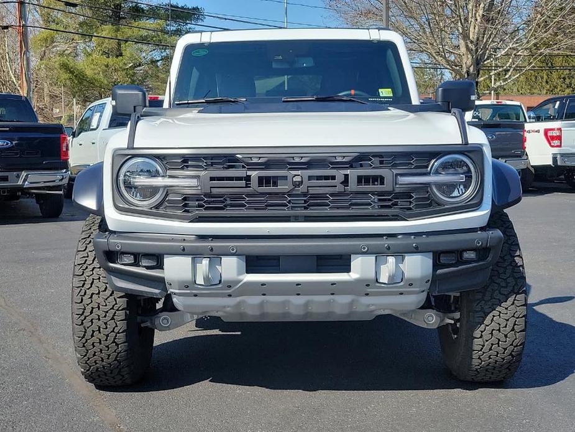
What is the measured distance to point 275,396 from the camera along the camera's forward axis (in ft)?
12.5

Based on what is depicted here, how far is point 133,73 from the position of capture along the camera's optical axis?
119 feet

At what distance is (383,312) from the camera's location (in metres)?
3.43

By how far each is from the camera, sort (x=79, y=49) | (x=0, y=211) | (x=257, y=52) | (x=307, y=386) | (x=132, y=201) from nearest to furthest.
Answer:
(x=132, y=201), (x=307, y=386), (x=257, y=52), (x=0, y=211), (x=79, y=49)

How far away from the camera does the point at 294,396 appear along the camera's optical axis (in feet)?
12.5

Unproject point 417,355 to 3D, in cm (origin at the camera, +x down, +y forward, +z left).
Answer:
(82, 449, -77)

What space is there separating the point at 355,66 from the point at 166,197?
7.38 ft

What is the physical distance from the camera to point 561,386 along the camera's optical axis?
12.9 ft

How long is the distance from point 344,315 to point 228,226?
0.68 m

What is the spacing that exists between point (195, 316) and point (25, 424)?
0.90m

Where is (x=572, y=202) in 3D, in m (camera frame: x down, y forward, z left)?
(-0.24, 13.77, -5.18)

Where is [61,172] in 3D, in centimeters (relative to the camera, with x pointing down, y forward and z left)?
(-64, 1127, 335)

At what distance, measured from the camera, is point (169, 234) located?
3.30 meters

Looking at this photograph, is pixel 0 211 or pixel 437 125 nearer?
pixel 437 125

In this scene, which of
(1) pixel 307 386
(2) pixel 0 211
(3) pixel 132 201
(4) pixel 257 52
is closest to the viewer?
(3) pixel 132 201

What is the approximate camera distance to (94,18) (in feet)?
122

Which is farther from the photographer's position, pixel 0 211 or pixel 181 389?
pixel 0 211

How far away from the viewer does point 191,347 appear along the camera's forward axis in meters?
4.65

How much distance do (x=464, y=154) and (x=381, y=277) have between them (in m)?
0.67

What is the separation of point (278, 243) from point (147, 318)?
917mm

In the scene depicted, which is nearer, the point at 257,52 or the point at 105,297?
the point at 105,297

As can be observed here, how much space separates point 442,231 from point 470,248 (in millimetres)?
140

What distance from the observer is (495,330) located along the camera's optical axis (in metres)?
3.64
